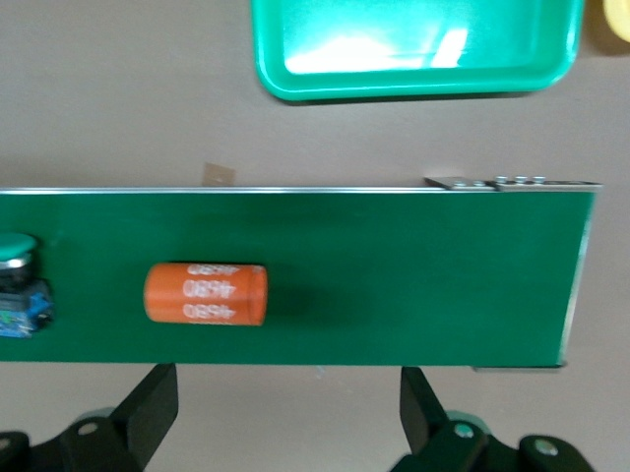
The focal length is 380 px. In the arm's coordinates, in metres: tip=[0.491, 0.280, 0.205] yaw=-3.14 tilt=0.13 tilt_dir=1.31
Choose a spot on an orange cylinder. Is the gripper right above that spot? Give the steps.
Orange cylinder: at (205, 293)
Spot straight below the gripper: (308, 270)
Error right in the image ≈ -0.071 m
Error up in the image ≈ -0.005 m
Image right, in the arm's axes = (cos(yaw), sin(yaw)) = (cos(-3.14), sin(-3.14)) = (-1.000, -0.002)
Image up, in the arm's axes = (-sin(yaw), cos(yaw)) = (0.002, -1.000)
Move = error right × image right + error up × image up = -0.071 × (-1.000, -0.002) + (-0.005) × (0.002, -1.000) = (0.071, 0.005) m
Target = tip + move = (0.491, 0.280) + (0.071, 0.005) = (0.562, 0.285) m
Length of the move = √(0.071² + 0.005²) = 0.071 m
Lined up (within 0.02 m)? 0.071 ≥ 0.02, so no
